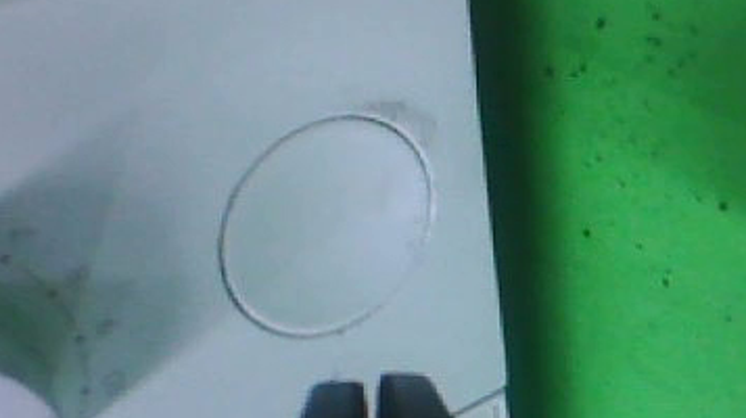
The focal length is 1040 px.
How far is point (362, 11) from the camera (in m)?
0.141
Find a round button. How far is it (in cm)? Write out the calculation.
Pixel: (327, 226)
Endpoints: (242, 309), (411, 141)
Apparent span = √((411 - 242)² + (309 - 141)²) = 238 px
Actual span ≈ 3.5 cm
Distance = focal length × actual span / apparent span = 1040 × 3.5 / 238 = 15.3 cm
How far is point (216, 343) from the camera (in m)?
0.153
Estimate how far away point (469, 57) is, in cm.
15.2
